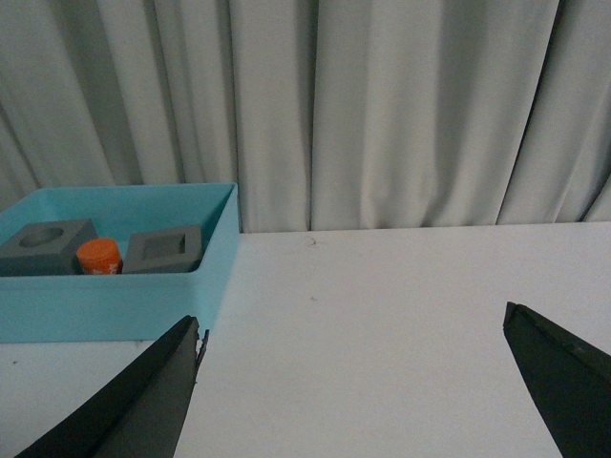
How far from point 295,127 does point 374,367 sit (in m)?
0.347

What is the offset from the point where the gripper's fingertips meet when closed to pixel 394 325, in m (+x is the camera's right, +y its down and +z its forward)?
(0.101, 0.091, 0.366)

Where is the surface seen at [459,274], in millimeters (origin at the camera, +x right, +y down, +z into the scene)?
(222, 59, 548)

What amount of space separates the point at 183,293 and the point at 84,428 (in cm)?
35.3

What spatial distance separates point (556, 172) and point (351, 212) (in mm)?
330

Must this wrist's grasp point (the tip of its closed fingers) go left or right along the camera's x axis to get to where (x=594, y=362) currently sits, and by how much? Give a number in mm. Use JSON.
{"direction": "right", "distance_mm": 49}

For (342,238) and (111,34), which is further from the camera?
(342,238)

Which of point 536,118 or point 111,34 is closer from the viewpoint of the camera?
point 111,34

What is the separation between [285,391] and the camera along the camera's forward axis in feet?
1.280

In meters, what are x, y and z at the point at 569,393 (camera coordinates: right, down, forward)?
(0.055, 0.034, 0.079)

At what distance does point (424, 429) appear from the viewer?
351 mm

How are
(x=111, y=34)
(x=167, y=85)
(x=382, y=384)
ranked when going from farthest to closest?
(x=167, y=85) → (x=111, y=34) → (x=382, y=384)

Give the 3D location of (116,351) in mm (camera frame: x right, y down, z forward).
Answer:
(-220, 137, 439)

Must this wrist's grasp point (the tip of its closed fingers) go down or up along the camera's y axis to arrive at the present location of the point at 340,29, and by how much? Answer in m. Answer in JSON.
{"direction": "up", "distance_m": 0.279}

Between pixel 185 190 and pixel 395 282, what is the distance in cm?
34.2

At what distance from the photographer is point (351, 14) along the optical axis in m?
0.465

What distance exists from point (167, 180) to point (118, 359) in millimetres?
278

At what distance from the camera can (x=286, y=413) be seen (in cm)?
36.9

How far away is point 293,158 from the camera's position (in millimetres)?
585

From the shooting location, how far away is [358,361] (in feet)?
1.381

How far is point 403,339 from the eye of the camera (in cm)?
44.6

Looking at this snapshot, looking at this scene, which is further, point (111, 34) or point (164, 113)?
point (164, 113)

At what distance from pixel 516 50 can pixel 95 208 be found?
2.131 ft

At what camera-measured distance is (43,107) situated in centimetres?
52.4

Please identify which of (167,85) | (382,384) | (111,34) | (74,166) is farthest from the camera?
(74,166)

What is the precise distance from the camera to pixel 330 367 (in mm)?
414

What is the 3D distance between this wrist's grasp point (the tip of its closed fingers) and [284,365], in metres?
0.343
